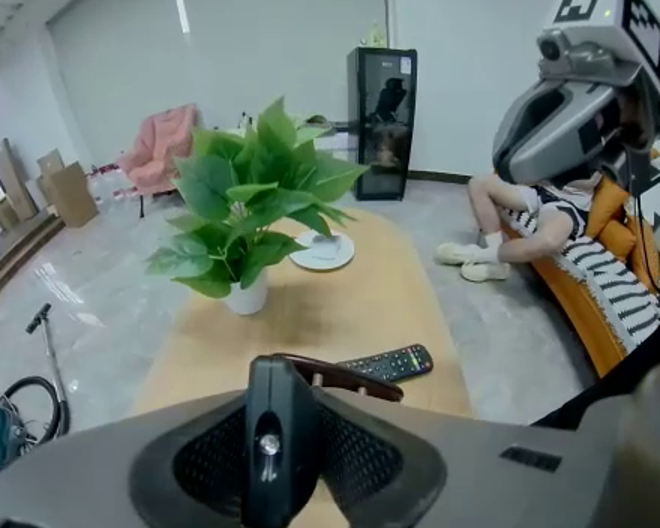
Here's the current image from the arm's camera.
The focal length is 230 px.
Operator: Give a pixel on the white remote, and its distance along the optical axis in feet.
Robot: I don't see any white remote in this image.
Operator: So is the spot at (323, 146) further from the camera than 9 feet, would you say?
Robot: no
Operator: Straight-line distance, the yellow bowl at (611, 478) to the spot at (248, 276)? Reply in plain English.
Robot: I can't spot any yellow bowl.
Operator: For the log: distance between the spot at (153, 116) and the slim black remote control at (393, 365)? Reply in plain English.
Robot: 9.0 feet
